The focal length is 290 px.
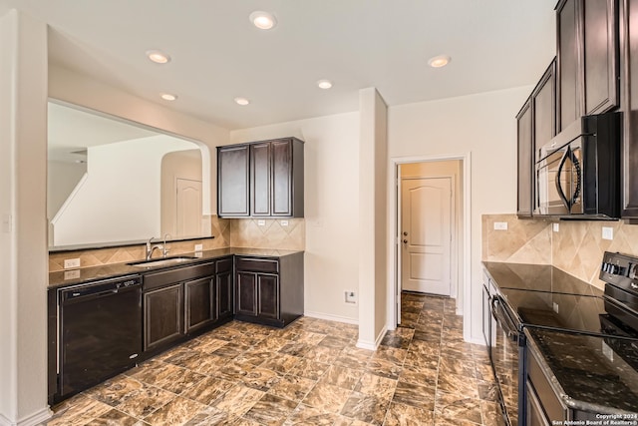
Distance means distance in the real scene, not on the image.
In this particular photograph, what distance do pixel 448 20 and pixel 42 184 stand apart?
2.99 meters

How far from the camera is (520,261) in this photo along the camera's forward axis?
9.89 ft

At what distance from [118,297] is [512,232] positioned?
3838mm

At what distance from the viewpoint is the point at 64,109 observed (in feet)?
11.8

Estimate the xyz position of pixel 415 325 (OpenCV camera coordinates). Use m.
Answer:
(1.21, 1.41, 3.69)

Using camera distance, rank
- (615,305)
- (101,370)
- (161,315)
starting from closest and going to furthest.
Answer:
(615,305), (101,370), (161,315)

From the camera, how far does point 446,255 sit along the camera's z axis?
16.3ft

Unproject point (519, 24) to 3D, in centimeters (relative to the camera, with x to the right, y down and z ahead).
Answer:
(137, -129, 200)

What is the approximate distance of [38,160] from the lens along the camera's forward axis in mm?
2006

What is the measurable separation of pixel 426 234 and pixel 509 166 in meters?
2.22

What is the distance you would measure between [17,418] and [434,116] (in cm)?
433

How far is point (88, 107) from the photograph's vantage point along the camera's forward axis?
2781mm

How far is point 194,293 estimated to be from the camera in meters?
3.35

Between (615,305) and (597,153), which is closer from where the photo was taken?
(597,153)

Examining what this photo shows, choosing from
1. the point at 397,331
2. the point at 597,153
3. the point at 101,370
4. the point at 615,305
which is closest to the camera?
the point at 597,153

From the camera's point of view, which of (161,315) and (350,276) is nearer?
(161,315)

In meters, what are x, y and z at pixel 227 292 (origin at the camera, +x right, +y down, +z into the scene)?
(-1.19, 1.04, 3.83)

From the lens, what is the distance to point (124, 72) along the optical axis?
8.76 feet

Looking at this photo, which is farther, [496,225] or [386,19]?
[496,225]

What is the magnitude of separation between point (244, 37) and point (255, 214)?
2354mm

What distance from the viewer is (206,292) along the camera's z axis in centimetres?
351

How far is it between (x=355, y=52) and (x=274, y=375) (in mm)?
2823

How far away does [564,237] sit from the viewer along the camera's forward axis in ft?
8.54
